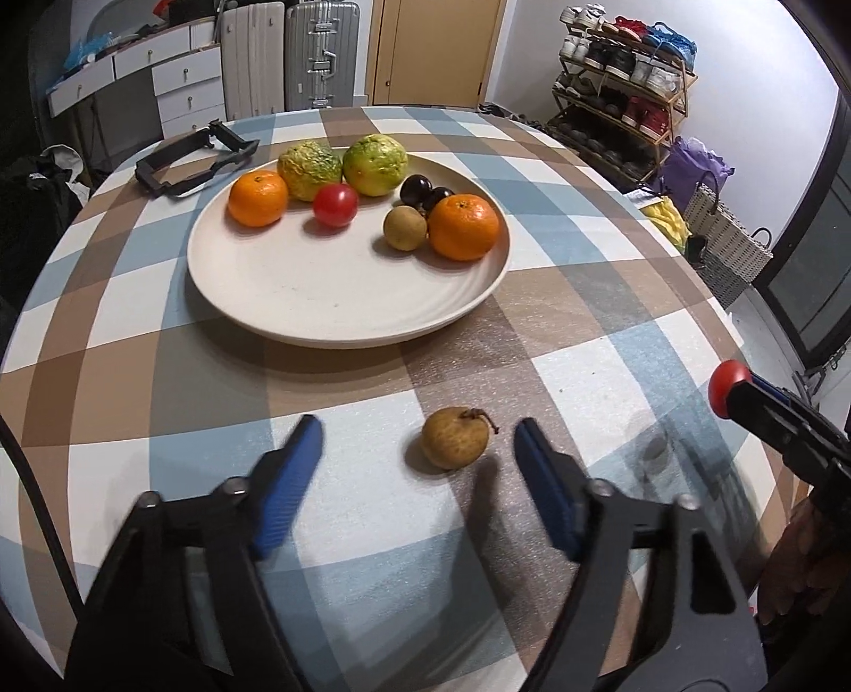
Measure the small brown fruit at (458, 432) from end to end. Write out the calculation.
Physical span ~ 2.8 cm
Edge pixels: (427, 457), (486, 412)
Span in pixels = sqrt((486 - 427)**2 + (457 - 412)**2) = 74 px
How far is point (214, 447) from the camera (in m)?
0.12
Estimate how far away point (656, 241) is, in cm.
28.4
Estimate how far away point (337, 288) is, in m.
0.17
